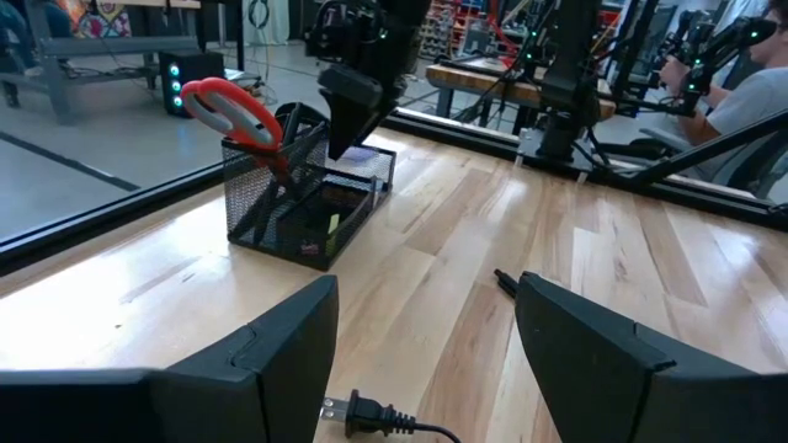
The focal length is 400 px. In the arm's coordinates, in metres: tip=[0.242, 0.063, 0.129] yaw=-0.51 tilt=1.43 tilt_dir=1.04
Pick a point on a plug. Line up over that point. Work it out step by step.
Plug: pixel (368, 416)
Spot straight below the gripper: below the picture
Gap right in the picture ≈ -0.008 m
Gap up in the picture ≈ 0.057 m
Picture right, in the arm's axes = (cos(yaw), sin(yaw)) = (cos(-0.51), sin(-0.51)) = (0.873, -0.488)
Picture up, in the arm's axes = (-sin(yaw), cos(yaw)) = (0.488, 0.873)
Move = gap right * picture right + gap up * picture up = -0.008 * (0.873, -0.488) + 0.057 * (0.488, 0.873) = (0.021, 0.054) m
New position = tip + move = (0.242, 0.063) + (0.021, 0.054) = (0.263, 0.117) m
Distance to move = sqrt(0.021^2 + 0.054^2) = 0.058 m
Already lined up (within 0.02 m)? 0.058 >= 0.02, so no
